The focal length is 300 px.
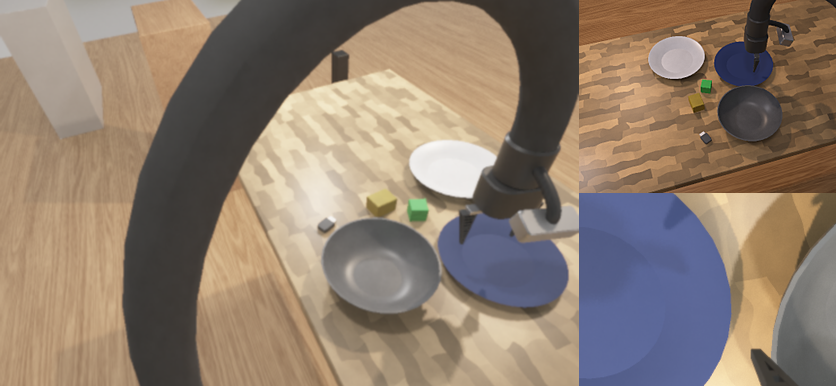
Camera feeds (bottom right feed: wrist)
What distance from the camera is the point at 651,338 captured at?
0.206 m

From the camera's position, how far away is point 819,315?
0.708 ft

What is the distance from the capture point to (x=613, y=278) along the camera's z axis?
18.6 cm

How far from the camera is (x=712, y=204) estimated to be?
180 mm

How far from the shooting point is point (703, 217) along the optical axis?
0.183 m

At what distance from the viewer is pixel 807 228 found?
0.639 ft
